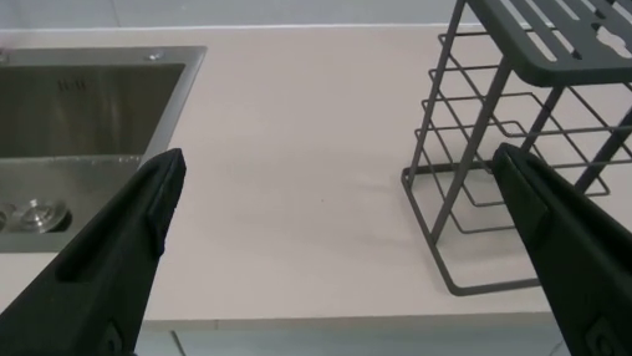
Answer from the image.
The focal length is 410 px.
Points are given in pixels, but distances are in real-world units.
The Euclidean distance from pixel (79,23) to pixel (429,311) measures 75 centimeters.
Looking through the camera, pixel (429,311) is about 34 centimeters away.
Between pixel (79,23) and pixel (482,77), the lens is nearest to pixel (482,77).
